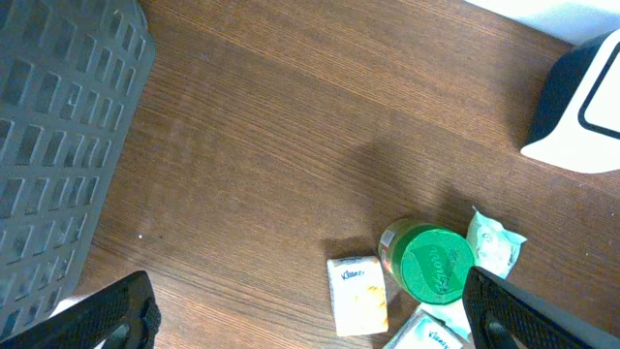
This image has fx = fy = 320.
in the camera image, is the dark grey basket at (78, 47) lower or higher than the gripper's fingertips higher
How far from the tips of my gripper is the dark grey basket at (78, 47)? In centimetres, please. 24.7
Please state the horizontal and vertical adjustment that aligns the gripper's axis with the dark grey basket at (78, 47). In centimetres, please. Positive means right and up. [-16.8, 5.6]
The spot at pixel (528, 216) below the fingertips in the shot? no
